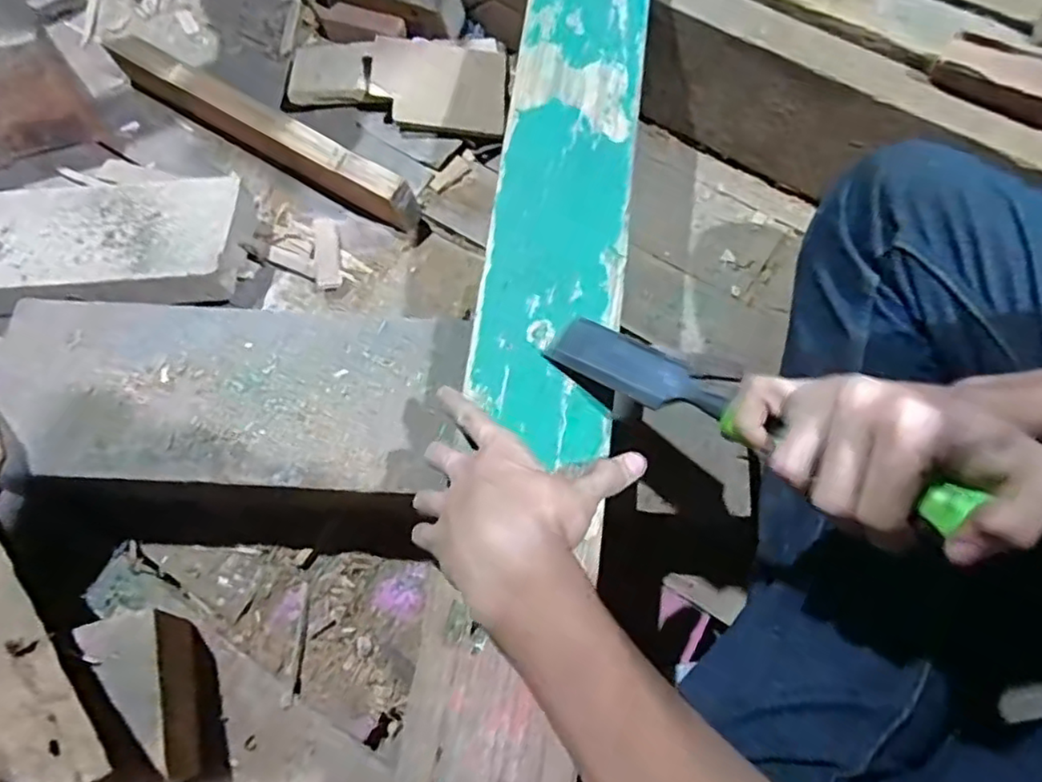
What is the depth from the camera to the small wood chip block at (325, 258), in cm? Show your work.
Edges: (324, 218), (329, 290)
Actual size across the view ≈ 7.0 cm
Size in pixels = √((329 - 324)² + (290 - 218)²) = 72 px
Focal length ≈ 640 px
Distance from the camera = focal length · actual size / size in pixels = 640 · 7.0 / 72 = 62.2 cm
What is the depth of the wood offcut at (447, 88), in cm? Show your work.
Edges: (370, 78), (507, 92)
Actual size across the view ≈ 14.9 cm
Size in pixels = √((507 - 370)² + (92 - 78)²) = 138 px
Distance from the camera = focal length · actual size / size in pixels = 640 · 14.9 / 138 = 69.1 cm
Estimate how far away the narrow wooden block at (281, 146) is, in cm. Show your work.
Edges: (103, 44), (420, 216)
Actual size across the view ≈ 36.9 cm
Size in pixels = √((420 - 103)² + (216 - 44)²) = 361 px
Distance from the camera = focal length · actual size / size in pixels = 640 · 36.9 / 361 = 65.4 cm
